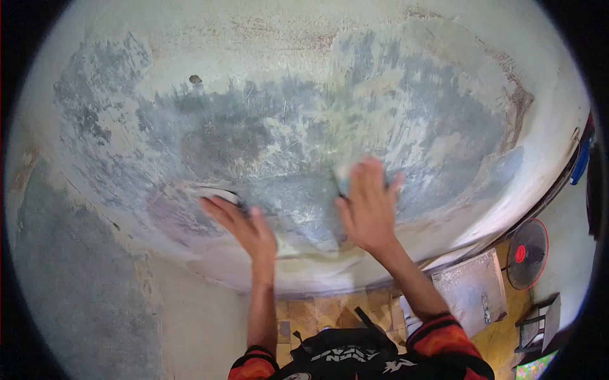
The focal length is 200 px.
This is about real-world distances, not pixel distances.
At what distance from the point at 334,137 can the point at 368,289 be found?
1482 mm

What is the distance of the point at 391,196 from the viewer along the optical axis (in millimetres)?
312

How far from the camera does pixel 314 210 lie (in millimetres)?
377

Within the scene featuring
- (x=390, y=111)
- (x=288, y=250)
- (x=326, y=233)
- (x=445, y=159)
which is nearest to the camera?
(x=390, y=111)

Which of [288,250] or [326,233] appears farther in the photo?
[288,250]

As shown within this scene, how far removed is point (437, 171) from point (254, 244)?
1.209 feet

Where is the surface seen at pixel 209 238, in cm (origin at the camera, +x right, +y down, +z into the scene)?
(-25.8, 12.8, 47.1)

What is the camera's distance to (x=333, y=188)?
1.056 ft

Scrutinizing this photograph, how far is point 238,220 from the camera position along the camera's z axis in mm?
336

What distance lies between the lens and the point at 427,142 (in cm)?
24.2

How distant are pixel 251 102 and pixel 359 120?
125mm

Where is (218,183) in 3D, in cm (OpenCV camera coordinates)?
(-14.0, -1.3, 29.4)

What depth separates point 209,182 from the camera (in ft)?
0.951

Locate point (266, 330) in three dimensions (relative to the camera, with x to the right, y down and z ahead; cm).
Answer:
(-8.4, 30.6, 34.2)

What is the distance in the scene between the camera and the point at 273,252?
35.4cm

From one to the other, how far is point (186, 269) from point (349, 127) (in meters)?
0.934

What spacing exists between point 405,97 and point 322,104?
99mm

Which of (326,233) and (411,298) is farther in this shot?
(326,233)

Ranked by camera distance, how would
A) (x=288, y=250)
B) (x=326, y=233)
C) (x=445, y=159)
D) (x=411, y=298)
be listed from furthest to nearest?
(x=288, y=250)
(x=326, y=233)
(x=411, y=298)
(x=445, y=159)

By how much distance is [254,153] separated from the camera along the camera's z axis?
249 millimetres

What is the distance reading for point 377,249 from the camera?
31.6 cm

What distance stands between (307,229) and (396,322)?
1.451 m

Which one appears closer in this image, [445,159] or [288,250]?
[445,159]
